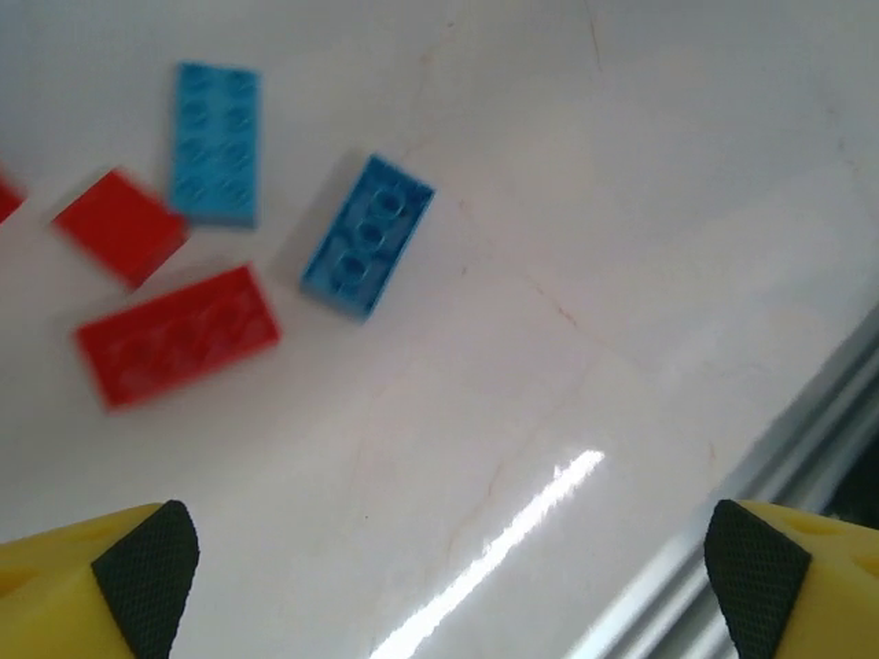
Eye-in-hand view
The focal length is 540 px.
Right now, the red brick at pixel (176, 334) is fifteen centimetres from the gripper tips.
Pointing the fingers straight at the blue brick at pixel (367, 234) calls for a shift of three centimetres left and one centimetre up.
The fingertips would draw level with the blue brick at pixel (367, 234) after a forward move of fifteen centimetres.
